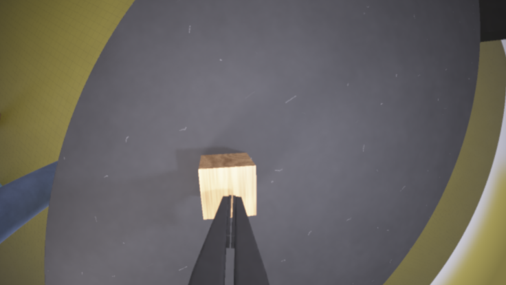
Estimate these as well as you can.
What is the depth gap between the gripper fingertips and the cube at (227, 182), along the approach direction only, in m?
0.010m
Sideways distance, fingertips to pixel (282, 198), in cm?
Right: 4.7cm
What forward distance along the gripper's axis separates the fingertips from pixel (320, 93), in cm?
8.2cm
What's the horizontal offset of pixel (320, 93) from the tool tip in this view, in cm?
Right: 8.2cm
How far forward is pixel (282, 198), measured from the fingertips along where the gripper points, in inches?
1.6in
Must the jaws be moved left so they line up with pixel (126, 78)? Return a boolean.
True
